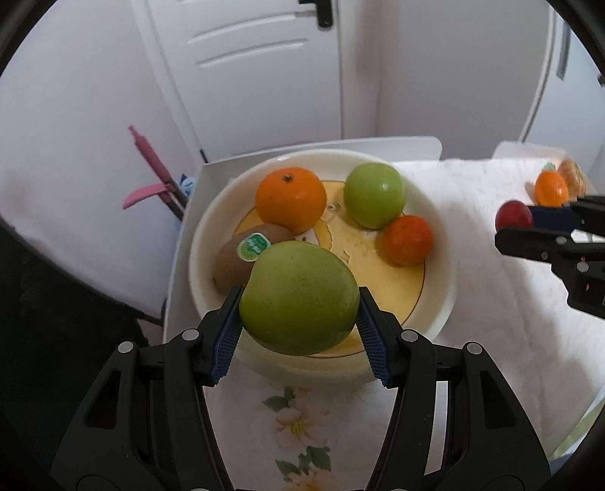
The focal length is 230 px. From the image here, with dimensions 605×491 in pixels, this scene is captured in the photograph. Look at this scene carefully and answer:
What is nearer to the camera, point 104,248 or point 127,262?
point 104,248

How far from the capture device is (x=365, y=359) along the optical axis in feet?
0.399

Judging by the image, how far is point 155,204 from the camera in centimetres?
77.1

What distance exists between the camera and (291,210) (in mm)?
169

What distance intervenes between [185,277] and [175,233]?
0.870m

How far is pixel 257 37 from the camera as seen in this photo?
2.255 ft

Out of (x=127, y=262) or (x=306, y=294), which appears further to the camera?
(x=127, y=262)

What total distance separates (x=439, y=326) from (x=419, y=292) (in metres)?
0.042

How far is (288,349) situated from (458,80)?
687mm

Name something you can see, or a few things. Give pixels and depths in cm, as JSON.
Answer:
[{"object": "small orange", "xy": [407, 240], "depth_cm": 14.8}, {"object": "kiwi", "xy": [242, 257], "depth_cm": 14.4}, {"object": "green apple", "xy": [300, 298], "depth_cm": 8.4}, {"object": "bowl", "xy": [441, 306], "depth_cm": 12.2}, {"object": "pink handle", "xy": [149, 158], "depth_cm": 28.8}]

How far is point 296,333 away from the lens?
0.264 feet

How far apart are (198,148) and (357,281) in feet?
3.907

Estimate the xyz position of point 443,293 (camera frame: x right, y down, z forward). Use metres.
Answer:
(0.093, 0.041, 0.129)

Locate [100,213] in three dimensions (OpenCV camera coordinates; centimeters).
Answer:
(-56.4, -4.9, 47.4)

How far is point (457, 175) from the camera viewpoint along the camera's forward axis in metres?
0.224

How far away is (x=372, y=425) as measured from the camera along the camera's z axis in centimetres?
10.8

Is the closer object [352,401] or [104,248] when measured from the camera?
[352,401]

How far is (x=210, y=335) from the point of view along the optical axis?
0.246 feet
